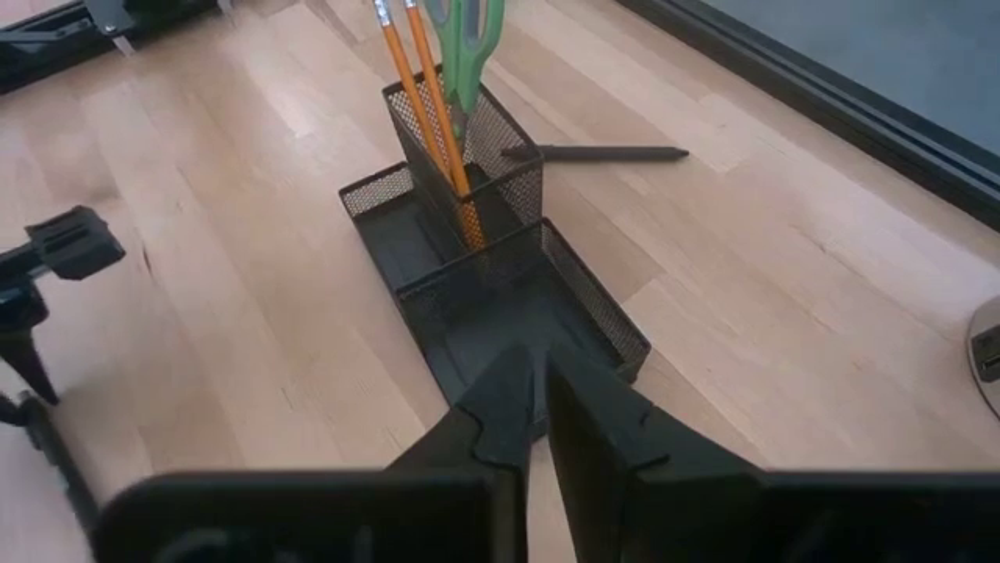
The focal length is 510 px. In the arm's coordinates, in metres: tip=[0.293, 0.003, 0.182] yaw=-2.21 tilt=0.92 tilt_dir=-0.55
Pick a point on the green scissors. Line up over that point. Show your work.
Green scissors: pixel (466, 46)
Going straight down, the gripper lands at: (556, 502)
Offset right in the picture ≈ -0.039 m
Offset up in the picture ≈ 0.237 m
Picture right, in the arm's axes = (cos(yaw), sin(yaw)) = (cos(-2.21), sin(-2.21)) = (-0.597, -0.803)
Picture up, in the arm's axes = (-sin(yaw), cos(yaw)) = (0.803, -0.597)
Move = offset right × picture right + offset up × picture up = -0.039 × (-0.597, -0.803) + 0.237 × (0.803, -0.597) = (0.214, -0.110) m
Target = tip + move = (0.293, 0.003) + (0.214, -0.110) = (0.507, -0.107) m
Distance to move = √(0.214² + (-0.110)²) = 0.241 m
Lined up before moving (within 0.02 m)? 0.241 ≥ 0.02, so no
